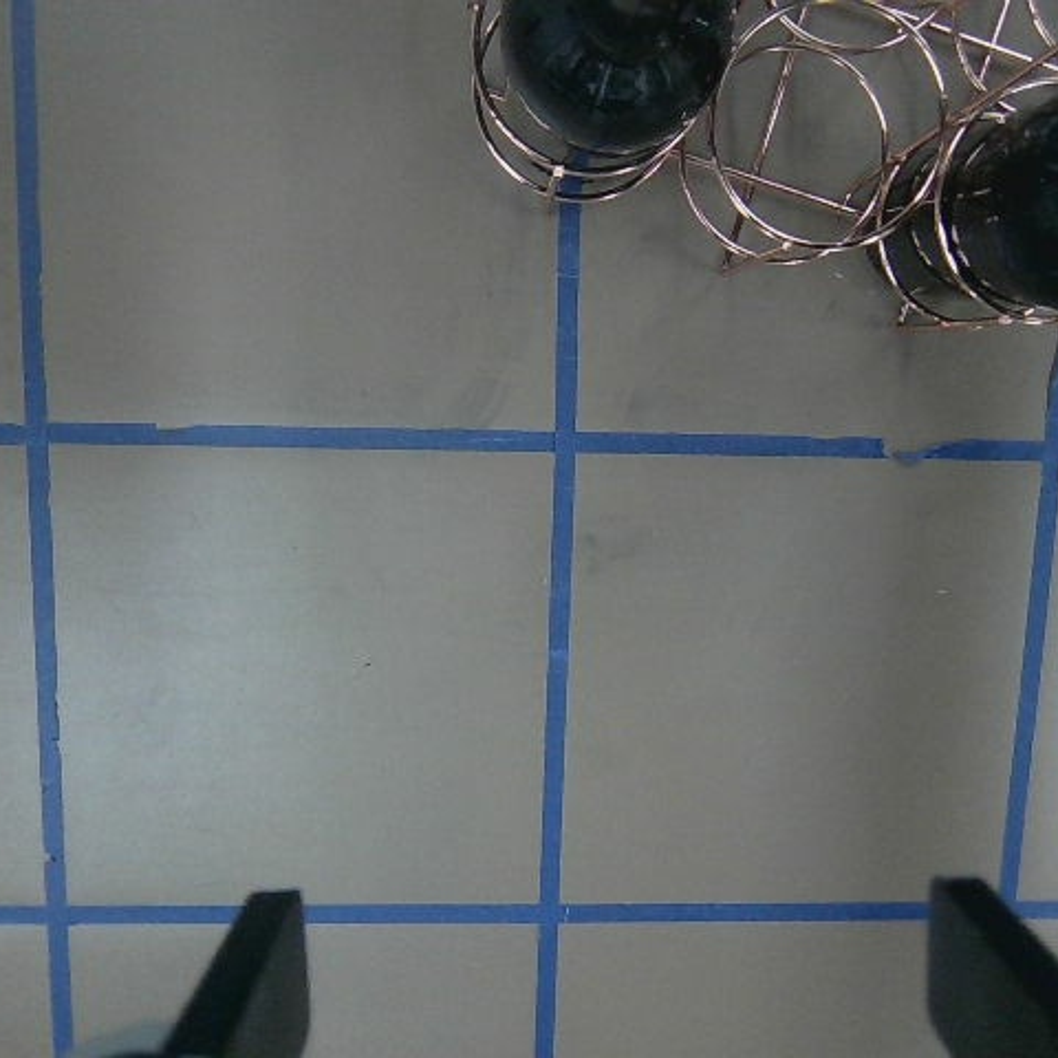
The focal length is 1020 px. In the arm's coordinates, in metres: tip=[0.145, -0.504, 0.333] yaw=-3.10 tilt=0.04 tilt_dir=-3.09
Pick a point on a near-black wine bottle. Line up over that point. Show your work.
Near-black wine bottle: at (613, 76)
Going straight down, the gripper lands at: (534, 587)
Gap right in the image ~ 0.019 m
Gap up in the image ~ 0.176 m
Image right, in the arm's axes = (cos(yaw), sin(yaw)) = (cos(-3.10), sin(-3.10)) = (-0.999, -0.042)
Image up, in the arm's axes = (-sin(yaw), cos(yaw)) = (0.042, -0.999)
Move = gap right * image right + gap up * image up = 0.019 * (-0.999, -0.042) + 0.176 * (0.042, -0.999) = (-0.012, -0.177) m
Target = tip + move = (0.145, -0.504) + (-0.012, -0.177) = (0.133, -0.681) m
Length of the move = sqrt((-0.012)**2 + (-0.177)**2) = 0.177 m
Lined up to begin with (within 0.02 m)? 0.177 >= 0.02, so no
